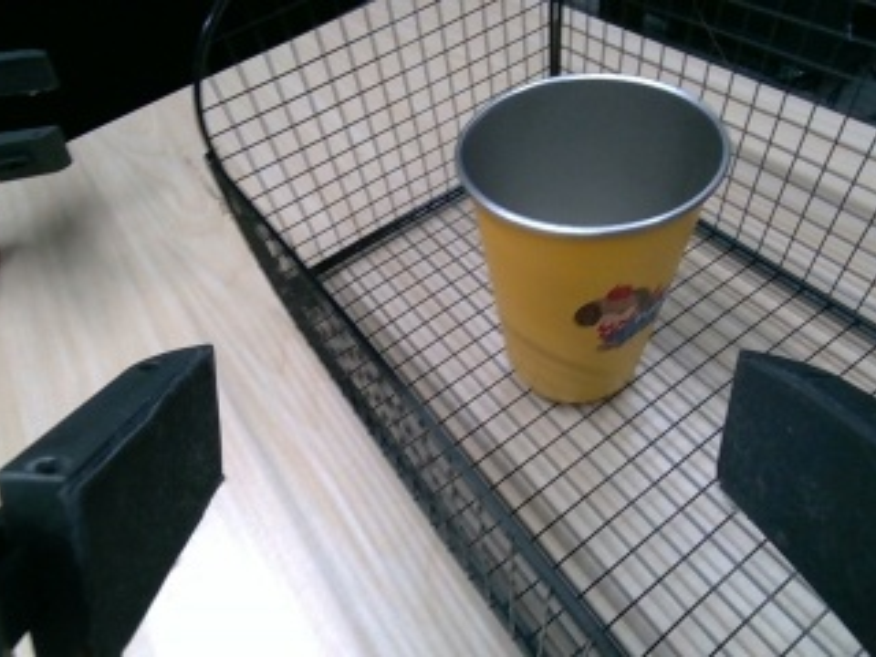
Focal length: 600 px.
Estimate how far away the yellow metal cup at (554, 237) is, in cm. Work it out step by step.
Physical span ≈ 11.0 cm
Edges: (507, 343), (628, 76)
Span in pixels = √((628 − 507)² + (343 − 76)²) = 293 px
Distance = focal length × physical span / span in pixels = 600 × 11.0 / 293 = 22.5 cm
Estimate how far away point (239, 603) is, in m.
0.240
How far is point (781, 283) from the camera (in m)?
0.289
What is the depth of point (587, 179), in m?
0.250
